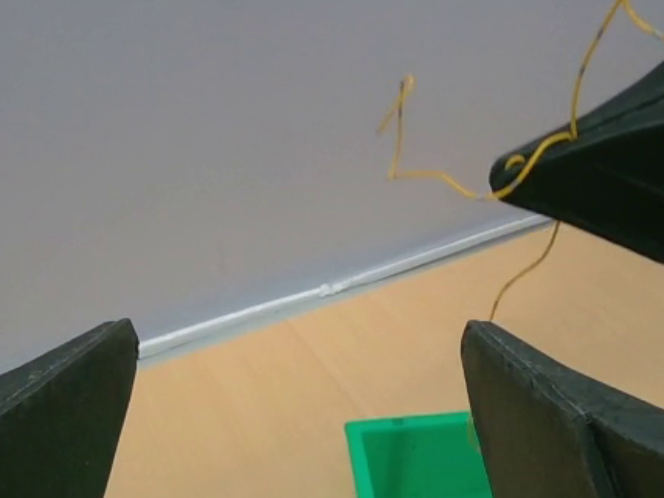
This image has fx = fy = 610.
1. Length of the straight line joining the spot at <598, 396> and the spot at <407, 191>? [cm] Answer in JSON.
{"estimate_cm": 56.1}
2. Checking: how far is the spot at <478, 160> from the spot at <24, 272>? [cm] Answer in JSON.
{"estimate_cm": 47.0}
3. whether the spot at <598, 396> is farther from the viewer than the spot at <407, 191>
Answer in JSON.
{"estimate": false}
